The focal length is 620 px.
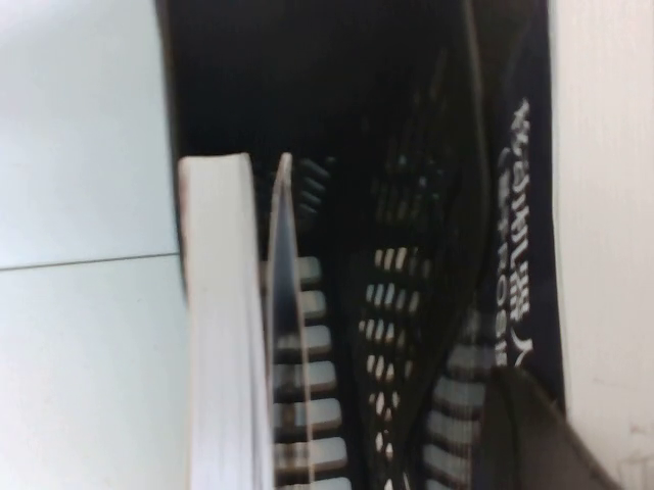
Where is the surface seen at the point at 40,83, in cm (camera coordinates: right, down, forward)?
(-20.6, -12.8, 45.5)

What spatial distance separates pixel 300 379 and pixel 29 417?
16.8cm

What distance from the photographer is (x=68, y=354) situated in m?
0.399

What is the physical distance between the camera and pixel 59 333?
1.321 feet

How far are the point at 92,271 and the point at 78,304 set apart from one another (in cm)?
2.4

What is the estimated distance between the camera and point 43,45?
46.5 centimetres

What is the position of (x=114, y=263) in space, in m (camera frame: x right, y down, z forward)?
(-0.142, 0.003, 0.423)

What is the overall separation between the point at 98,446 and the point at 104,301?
0.303ft

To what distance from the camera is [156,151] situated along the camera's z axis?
0.454 meters

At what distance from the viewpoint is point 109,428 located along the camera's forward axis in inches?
15.32

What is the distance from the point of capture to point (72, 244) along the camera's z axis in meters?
0.422

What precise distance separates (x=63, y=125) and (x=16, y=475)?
0.781 feet

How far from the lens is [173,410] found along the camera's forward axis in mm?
399

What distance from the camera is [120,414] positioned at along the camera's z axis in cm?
39.3

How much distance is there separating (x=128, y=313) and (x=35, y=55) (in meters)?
0.210

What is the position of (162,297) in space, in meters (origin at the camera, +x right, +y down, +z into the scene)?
(-0.109, 0.026, 0.421)

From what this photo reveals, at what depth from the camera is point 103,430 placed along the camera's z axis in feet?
1.274

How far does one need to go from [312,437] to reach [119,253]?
0.180 m
